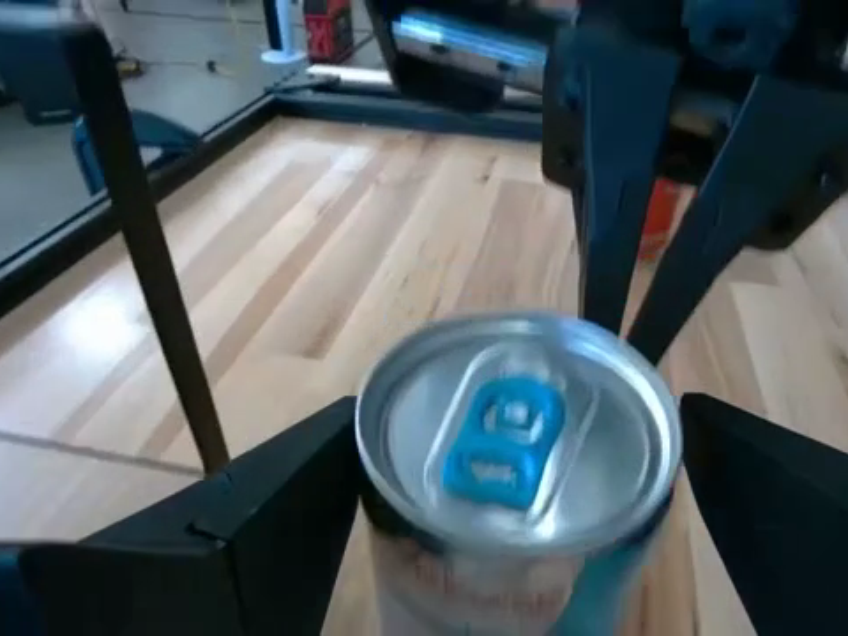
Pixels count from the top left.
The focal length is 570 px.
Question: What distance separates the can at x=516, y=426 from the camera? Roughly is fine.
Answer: ~9 cm

